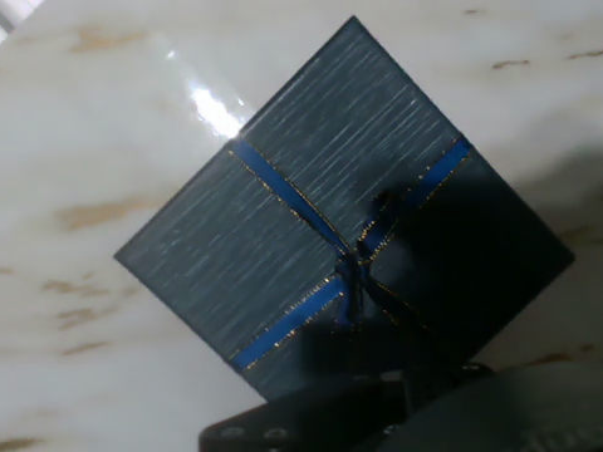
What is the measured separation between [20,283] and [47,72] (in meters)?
0.120

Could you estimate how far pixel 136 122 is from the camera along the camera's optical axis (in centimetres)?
32.5

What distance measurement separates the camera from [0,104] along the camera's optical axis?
323 millimetres

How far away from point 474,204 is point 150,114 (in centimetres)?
18.5

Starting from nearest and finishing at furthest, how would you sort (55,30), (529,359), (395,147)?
(395,147) < (55,30) < (529,359)

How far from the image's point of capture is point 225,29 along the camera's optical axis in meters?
0.320

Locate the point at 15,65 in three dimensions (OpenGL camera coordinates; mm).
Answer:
(-156, 88, -321)

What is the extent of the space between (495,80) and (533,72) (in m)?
0.023

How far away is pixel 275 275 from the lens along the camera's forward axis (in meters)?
0.260

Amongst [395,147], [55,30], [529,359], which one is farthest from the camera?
[529,359]

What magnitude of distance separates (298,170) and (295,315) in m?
0.067

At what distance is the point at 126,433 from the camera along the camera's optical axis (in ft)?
1.126

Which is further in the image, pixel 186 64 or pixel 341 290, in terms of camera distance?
pixel 186 64

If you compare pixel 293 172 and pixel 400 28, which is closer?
pixel 293 172

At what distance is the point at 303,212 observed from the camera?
0.841 feet

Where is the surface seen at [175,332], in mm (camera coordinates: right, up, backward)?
(-74, -62, -338)

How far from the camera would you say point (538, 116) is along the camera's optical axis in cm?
32.7

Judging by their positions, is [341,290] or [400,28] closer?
[341,290]

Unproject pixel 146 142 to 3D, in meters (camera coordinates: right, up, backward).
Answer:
(-0.087, 0.047, -0.326)

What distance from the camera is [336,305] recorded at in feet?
0.855

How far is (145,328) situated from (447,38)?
0.242m

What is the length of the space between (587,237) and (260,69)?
0.217m

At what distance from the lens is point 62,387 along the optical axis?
340 millimetres
